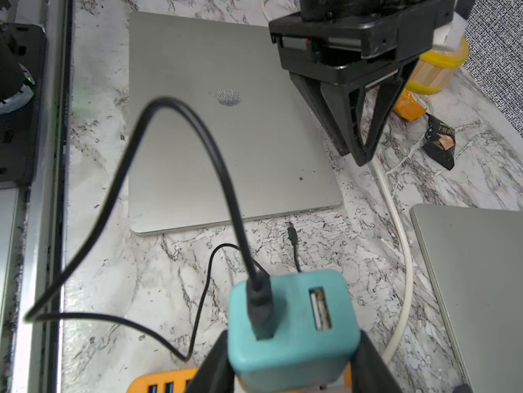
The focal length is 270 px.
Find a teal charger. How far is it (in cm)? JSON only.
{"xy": [304, 357], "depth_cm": 7.5}
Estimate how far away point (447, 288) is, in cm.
28.7
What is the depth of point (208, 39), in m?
0.379
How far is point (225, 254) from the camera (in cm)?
24.9
